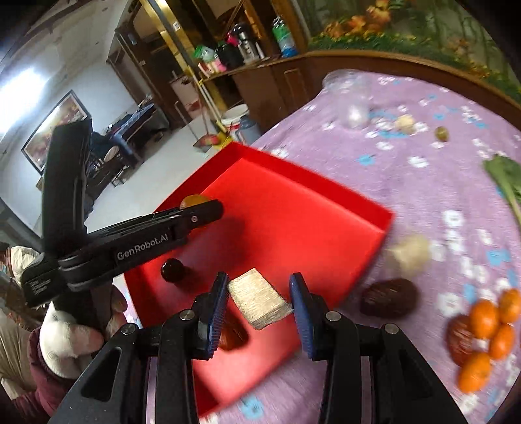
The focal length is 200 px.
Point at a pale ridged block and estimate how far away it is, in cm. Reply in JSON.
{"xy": [258, 299], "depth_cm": 10.4}
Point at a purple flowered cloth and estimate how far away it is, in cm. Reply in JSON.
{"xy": [406, 182], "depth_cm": 18.2}
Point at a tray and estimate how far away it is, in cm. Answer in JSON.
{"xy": [312, 186], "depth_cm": 20.7}
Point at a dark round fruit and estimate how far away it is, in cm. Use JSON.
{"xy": [172, 269], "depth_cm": 19.9}
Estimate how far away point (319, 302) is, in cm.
8.8
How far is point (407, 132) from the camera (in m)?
0.219
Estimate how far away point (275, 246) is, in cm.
19.5
